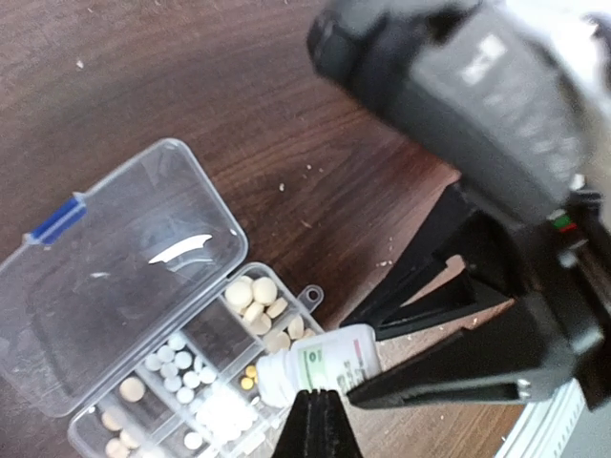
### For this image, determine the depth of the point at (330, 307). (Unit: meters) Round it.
0.17 meters

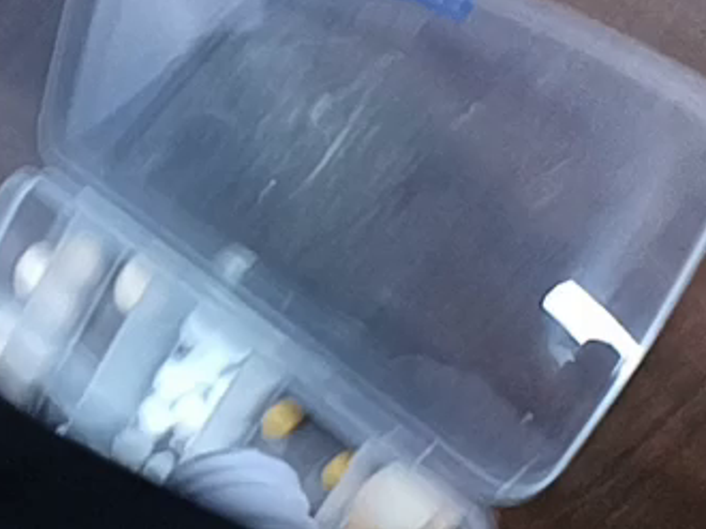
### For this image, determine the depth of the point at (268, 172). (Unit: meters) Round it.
0.15 meters

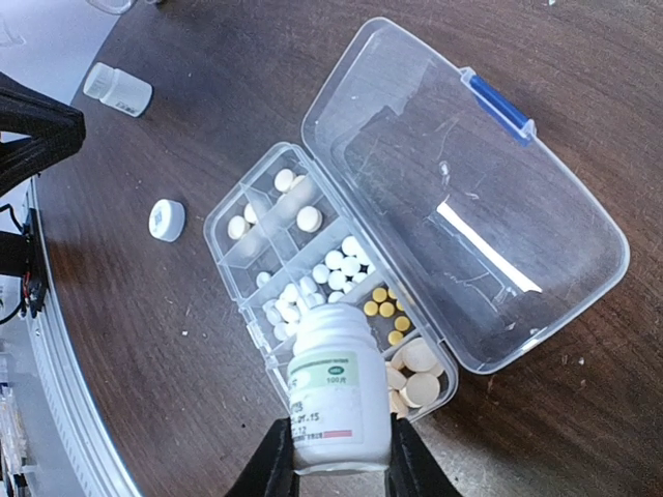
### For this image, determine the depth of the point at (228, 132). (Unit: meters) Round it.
0.20 meters

